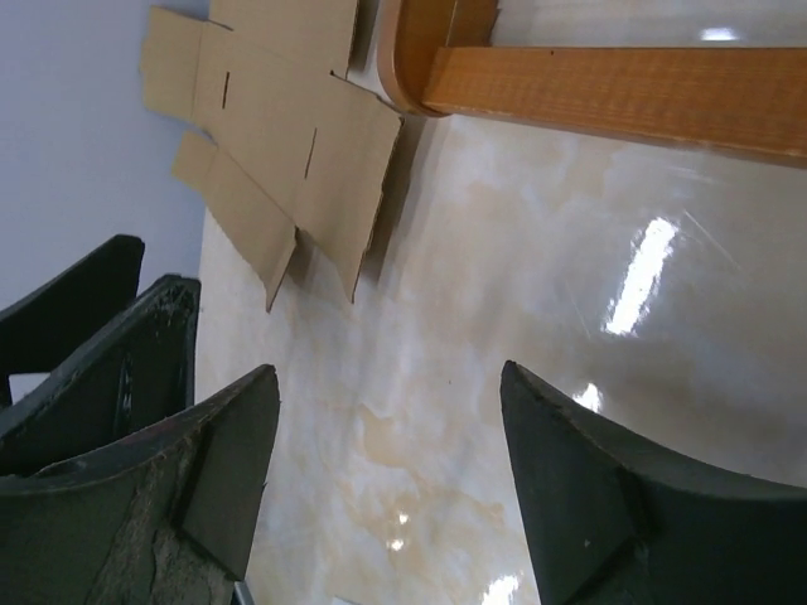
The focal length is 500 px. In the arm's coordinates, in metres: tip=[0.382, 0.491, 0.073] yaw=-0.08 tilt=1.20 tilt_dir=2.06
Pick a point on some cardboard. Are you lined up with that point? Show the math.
Cardboard: at (298, 156)
Spot straight below the gripper: (500, 365)
Gap right in the image ~ -0.155 m
Gap up in the image ~ 0.116 m
Image right, in the arm's axes = (cos(yaw), sin(yaw)) = (cos(-0.08), sin(-0.08)) = (0.997, -0.080)
Image up, in the arm's axes = (-sin(yaw), cos(yaw)) = (0.080, 0.997)
Move = gap right * image right + gap up * image up = -0.155 * (0.997, -0.080) + 0.116 * (0.080, 0.997) = (-0.145, 0.128) m
Target = tip + move = (0.382, 0.491) + (-0.145, 0.128) = (0.237, 0.619) m
Distance to move = sqrt((-0.145)**2 + 0.128**2) = 0.193 m
Lined up (within 0.02 m)? 0.193 >= 0.02, so no
